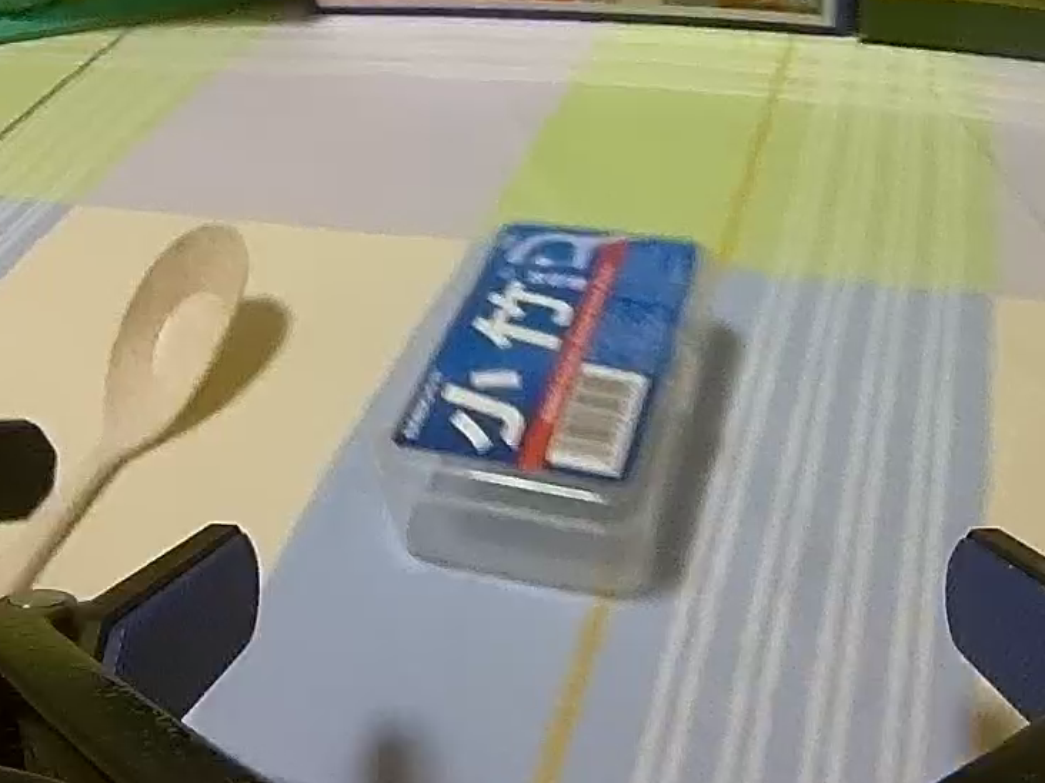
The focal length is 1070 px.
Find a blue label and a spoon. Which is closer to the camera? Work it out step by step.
Blue label: at (551, 360), depth ≈ 21.7 cm
Spoon: at (187, 301), depth ≈ 26.6 cm
Depths: 21.7 < 26.6
Closer: blue label
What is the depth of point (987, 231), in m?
0.295
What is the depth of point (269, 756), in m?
0.181
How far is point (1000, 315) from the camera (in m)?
0.266
